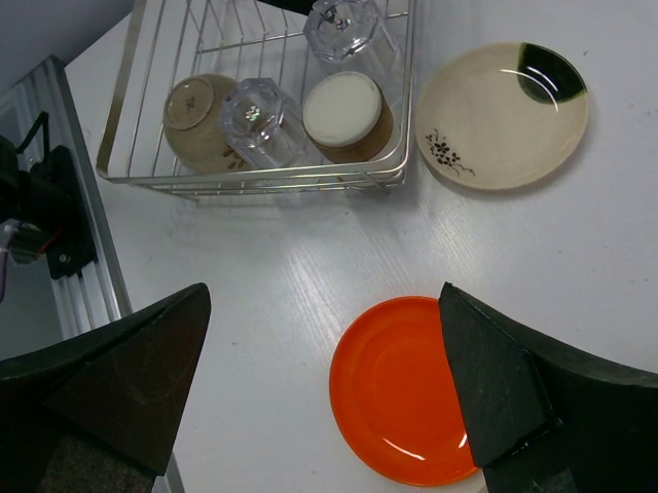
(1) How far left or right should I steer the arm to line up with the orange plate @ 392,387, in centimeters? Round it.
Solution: 5 cm to the right.
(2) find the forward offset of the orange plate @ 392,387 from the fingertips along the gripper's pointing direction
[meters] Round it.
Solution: 0.05 m.
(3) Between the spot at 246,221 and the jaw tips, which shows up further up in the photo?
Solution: The spot at 246,221.
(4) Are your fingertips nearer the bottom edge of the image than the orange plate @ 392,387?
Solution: No.
